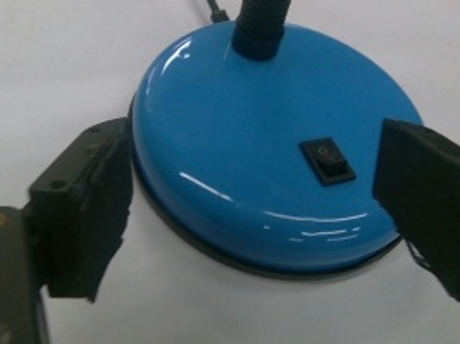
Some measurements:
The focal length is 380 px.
length estimate for the little black rocker switch ... 2 centimeters
distance camera to the little black rocker switch ... 15 centimeters
